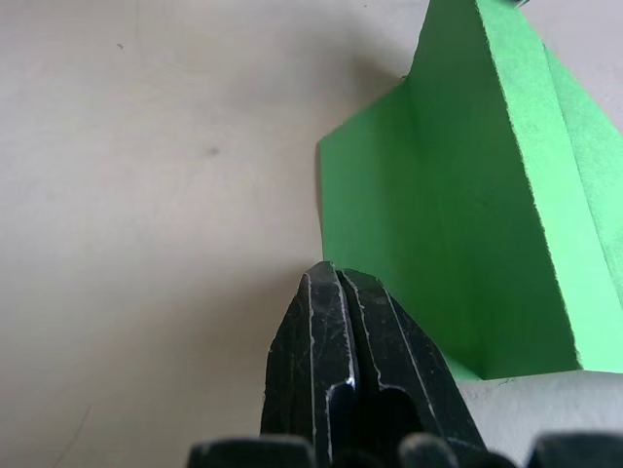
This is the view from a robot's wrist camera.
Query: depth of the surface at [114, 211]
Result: 0.106 m
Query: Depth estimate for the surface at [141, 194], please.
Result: 0.109 m
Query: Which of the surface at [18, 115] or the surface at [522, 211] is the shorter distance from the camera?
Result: The surface at [522, 211]
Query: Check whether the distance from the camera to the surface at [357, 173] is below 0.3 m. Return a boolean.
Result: True
